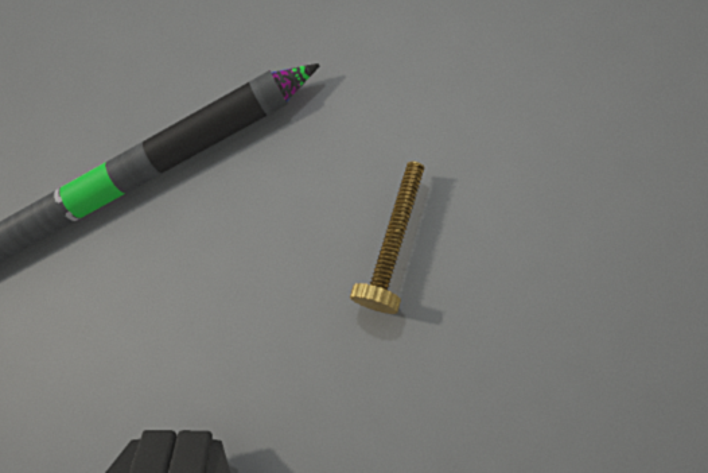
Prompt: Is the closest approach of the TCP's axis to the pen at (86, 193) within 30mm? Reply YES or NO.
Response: NO

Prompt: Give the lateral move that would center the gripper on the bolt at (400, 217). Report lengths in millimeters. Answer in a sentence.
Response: Compared with the fingertips, the bolt at (400, 217) sits off to the side by 43mm to the right.

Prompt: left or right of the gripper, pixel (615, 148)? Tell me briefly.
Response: To grasp pixel (615, 148), the jaws have to slide right.

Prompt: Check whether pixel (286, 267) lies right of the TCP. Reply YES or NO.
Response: YES

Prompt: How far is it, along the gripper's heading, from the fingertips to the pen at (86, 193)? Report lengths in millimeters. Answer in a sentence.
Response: Along where the gripper points, the separation between its tips and the pen at (86, 193) is 52mm.

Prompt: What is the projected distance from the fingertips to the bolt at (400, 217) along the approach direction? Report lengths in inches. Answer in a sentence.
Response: Looking down the gripper's axis, the fingertips are behind the bolt at (400, 217) by 0.9in.

